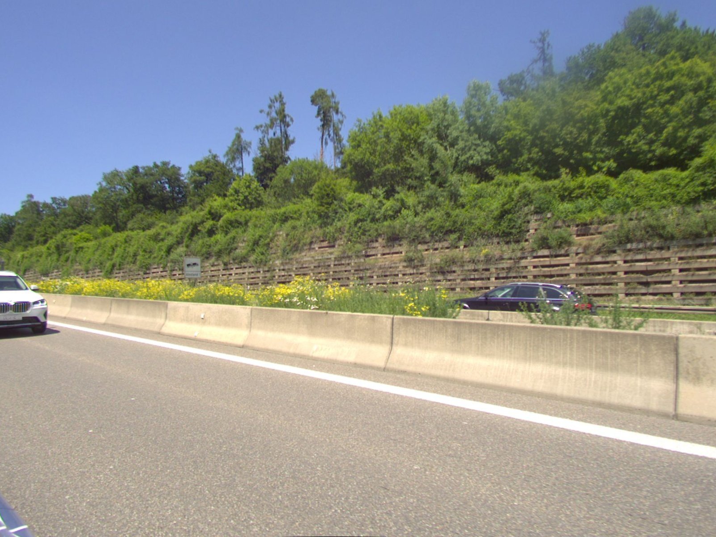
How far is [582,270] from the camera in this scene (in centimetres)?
2638

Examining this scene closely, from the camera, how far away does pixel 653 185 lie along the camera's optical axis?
83.6 ft

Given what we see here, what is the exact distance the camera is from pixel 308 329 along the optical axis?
7.94 meters

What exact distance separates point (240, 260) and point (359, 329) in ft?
137

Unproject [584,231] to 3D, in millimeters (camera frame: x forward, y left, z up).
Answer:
(27066, -13331, 2159)

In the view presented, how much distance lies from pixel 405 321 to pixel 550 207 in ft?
81.8

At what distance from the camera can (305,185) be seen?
50.9 metres

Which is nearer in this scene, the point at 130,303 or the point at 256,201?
the point at 130,303

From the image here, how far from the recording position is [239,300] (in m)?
10.8

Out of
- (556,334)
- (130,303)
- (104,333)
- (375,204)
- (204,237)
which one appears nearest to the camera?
(556,334)

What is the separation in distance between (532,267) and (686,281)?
7526mm

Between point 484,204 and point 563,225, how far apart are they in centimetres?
556

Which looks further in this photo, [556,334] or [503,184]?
[503,184]

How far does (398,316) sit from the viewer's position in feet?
26.8

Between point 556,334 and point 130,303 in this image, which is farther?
point 130,303

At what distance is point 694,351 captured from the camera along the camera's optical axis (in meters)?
4.60

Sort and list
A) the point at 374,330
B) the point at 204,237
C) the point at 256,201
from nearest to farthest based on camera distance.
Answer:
the point at 374,330
the point at 204,237
the point at 256,201

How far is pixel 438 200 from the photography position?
33.2 meters

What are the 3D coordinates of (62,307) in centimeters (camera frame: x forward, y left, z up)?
(1610, 1100, -139)

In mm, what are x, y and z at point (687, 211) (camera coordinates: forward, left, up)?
(24100, -17125, 2873)

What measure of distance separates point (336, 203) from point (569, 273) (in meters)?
20.4

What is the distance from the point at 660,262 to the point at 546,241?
594 centimetres

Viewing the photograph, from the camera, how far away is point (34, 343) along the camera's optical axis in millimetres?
9838
